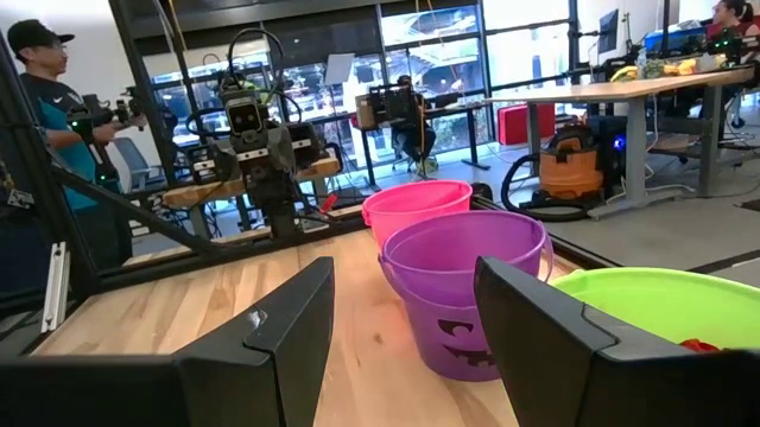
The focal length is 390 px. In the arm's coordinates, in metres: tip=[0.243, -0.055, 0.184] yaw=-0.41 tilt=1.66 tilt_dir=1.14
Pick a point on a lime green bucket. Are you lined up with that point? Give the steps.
Lime green bucket: at (684, 306)
Spot straight below the gripper: below the image
Offset right in the image: about 0.166 m
Offset up in the image: about 0.110 m
Image right, in the arm's axes = (cos(yaw), sin(yaw)) = (cos(-0.41), sin(-0.41)) = (0.917, -0.399)
Image up, in the arm's axes = (-sin(yaw), cos(yaw)) = (0.399, 0.917)
Move = offset right * image right + offset up * image up = 0.166 * (0.917, -0.399) + 0.110 * (0.399, 0.917) = (0.196, 0.035) m
Target = tip + move = (0.243, -0.055) + (0.196, 0.035) = (0.439, -0.020) m
Length of the move = sqrt(0.196^2 + 0.035^2) = 0.199 m
Lined up (within 0.02 m)? 0.199 >= 0.02, so no
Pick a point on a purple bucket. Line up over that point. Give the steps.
Purple bucket: at (431, 253)
Spot straight below the gripper: below the image
Offset right in the image: about 0.033 m
Offset up in the image: about 0.293 m
Image right, in the arm's axes = (cos(yaw), sin(yaw)) = (cos(-0.41), sin(-0.41)) = (0.917, -0.399)
Image up, in the arm's axes = (-sin(yaw), cos(yaw)) = (0.399, 0.917)
Move = offset right * image right + offset up * image up = 0.033 * (0.917, -0.399) + 0.293 * (0.399, 0.917) = (0.147, 0.256) m
Target = tip + move = (0.243, -0.055) + (0.147, 0.256) = (0.390, 0.201) m
Length of the move = sqrt(0.147^2 + 0.256^2) = 0.295 m
Already lined up (within 0.02 m)? 0.295 >= 0.02, so no
